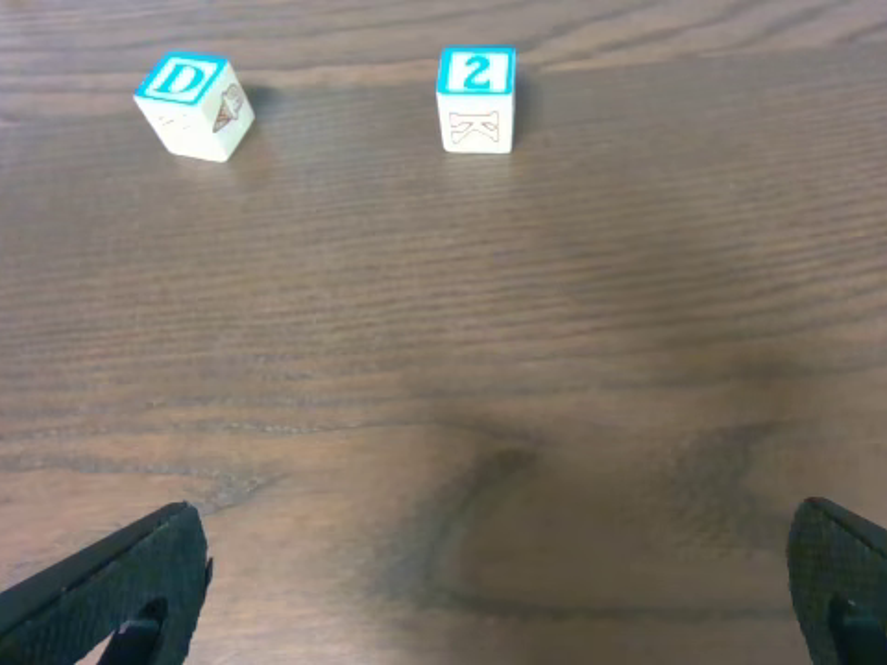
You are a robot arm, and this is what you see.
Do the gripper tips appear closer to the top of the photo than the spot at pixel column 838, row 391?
No.
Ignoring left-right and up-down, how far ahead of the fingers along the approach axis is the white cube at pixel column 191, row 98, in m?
0.181 m along the approach axis.
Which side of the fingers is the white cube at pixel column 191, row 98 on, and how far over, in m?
My estimate is 0.119 m left.
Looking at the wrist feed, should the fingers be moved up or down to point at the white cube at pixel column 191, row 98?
It's up.
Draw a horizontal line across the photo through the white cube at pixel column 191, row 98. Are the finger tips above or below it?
The finger tips appear below the white cube at pixel column 191, row 98 in the photo.
